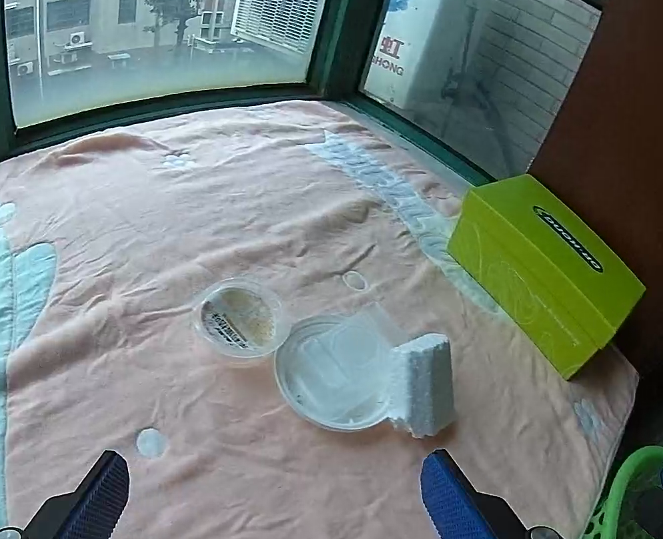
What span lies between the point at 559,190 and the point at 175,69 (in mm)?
593

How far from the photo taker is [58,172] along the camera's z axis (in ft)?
1.349

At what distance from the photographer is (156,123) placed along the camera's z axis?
0.551 metres

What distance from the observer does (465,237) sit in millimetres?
444

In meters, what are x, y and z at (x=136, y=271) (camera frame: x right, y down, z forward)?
(-0.167, -0.003, 0.327)

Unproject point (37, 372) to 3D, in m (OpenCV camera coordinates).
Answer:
(-0.207, 0.066, 0.230)

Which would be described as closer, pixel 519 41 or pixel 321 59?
pixel 321 59

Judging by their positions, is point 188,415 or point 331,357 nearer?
point 188,415

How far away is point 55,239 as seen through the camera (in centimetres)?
33.1

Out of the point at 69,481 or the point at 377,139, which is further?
the point at 377,139

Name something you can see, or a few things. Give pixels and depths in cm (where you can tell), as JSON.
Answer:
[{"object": "lime-green tissue box", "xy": [543, 272], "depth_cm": 36.8}, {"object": "white foam block", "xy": [426, 382], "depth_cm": 25.7}, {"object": "small round plastic cup", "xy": [237, 319], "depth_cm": 28.7}, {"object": "green mesh basket", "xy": [613, 511]}, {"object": "round clear lid", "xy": [325, 377]}]

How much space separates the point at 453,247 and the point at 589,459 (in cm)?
27.2

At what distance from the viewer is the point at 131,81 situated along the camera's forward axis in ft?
1.792

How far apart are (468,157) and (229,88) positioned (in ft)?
1.450

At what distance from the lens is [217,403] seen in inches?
10.16

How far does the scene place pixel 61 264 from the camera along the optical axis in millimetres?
311

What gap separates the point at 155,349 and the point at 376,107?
688 mm

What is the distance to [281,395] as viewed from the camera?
276 millimetres
